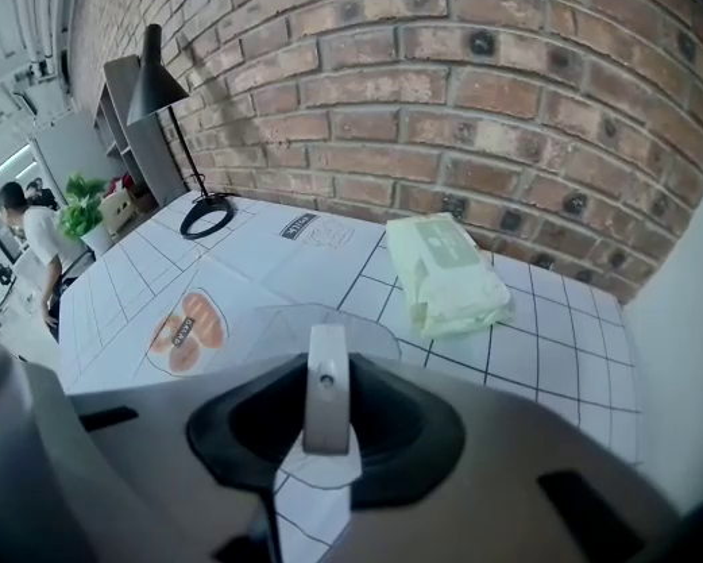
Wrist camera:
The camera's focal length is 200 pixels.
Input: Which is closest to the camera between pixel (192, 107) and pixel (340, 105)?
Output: Pixel (340, 105)
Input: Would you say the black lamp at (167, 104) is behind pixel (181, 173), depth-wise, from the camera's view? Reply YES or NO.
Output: NO
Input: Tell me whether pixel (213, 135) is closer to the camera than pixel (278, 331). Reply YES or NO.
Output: NO
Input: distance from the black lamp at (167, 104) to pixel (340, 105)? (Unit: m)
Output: 0.32 m
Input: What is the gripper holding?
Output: The gripper doesn't appear to be holding any of the items on the table.
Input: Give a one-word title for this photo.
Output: Tabletop
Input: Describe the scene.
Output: A table with a white grid-patterned covering stands against a brick wall, with a black desk lamp and a pale green soft package on it. A potted plant, shelving and a person in a white top are visible in the background on the left. Parts of a gripper fill the bottom of the view.
